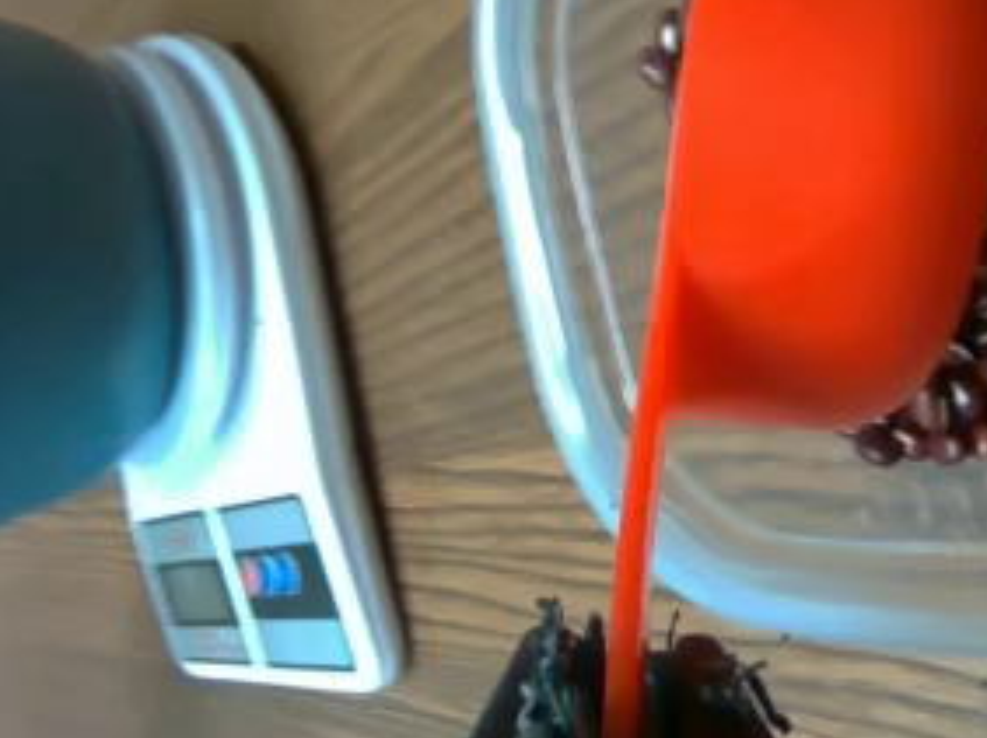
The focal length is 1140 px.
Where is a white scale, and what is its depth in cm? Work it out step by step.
Pixel: (239, 473)
Edges: (150, 41), (288, 684)
Apparent span = √((288 − 150)² + (684 − 41)²) = 658 px
Physical span ≈ 21.1 cm
Depth = focal length × physical span ÷ apparent span = 1140 × 21.1 ÷ 658 = 36.6 cm
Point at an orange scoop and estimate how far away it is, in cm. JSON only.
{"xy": [841, 103], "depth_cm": 10.5}
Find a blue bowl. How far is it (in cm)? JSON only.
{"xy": [1, 211], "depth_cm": 28.5}
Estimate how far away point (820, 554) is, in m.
0.137
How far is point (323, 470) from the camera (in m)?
0.329
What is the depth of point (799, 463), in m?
0.222
